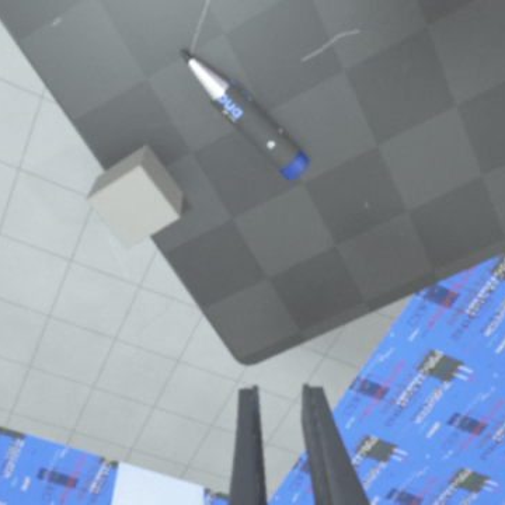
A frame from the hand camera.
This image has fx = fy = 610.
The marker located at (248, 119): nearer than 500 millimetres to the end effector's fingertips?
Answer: yep
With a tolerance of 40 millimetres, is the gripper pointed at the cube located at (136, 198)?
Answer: nope
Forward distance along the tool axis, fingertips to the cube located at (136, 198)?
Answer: Looks like 217 millimetres.
